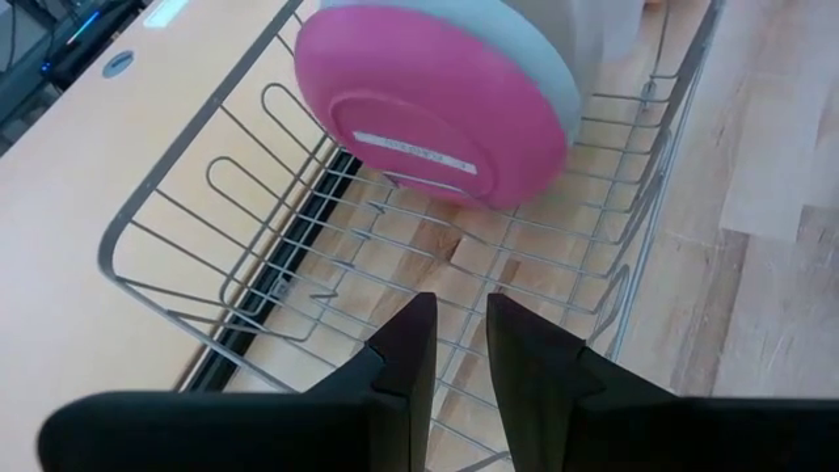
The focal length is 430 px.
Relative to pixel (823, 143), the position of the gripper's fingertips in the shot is lower.
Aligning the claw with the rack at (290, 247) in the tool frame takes 5.4 in to the left and 3.5 in down.
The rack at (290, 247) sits 12.8 in from the gripper's fingertips.
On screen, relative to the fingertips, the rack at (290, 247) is higher.
